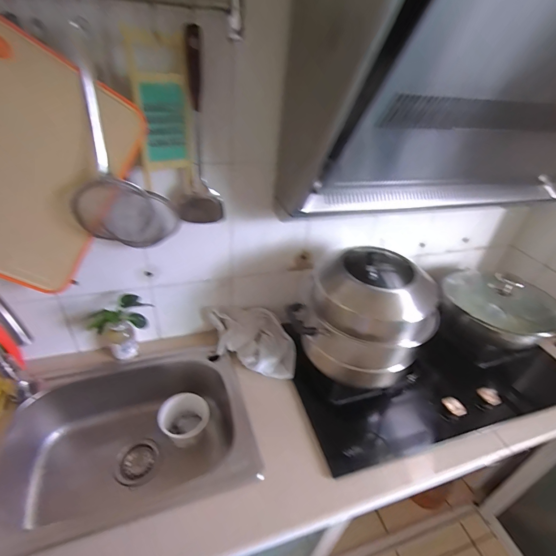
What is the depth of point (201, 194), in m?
0.60
